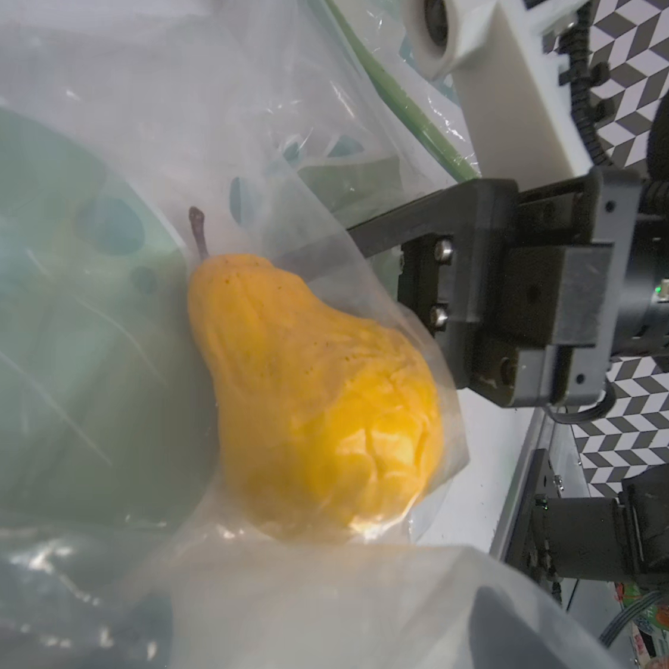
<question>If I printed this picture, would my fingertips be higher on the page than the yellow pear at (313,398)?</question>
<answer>No.</answer>
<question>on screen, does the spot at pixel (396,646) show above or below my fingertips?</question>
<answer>Below.</answer>
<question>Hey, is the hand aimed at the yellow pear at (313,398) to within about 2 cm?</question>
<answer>No.</answer>
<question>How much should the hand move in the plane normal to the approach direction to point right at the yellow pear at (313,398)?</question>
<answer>Right: 0.6 cm, up: 3.8 cm.</answer>
